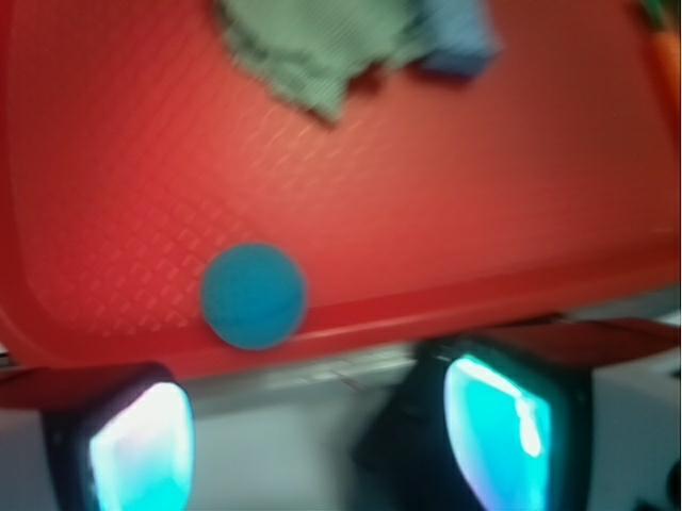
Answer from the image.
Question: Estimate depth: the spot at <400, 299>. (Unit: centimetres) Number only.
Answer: 16.6

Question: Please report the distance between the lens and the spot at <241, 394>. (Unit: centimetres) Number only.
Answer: 16.5

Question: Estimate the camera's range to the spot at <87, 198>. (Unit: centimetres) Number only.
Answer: 15.8

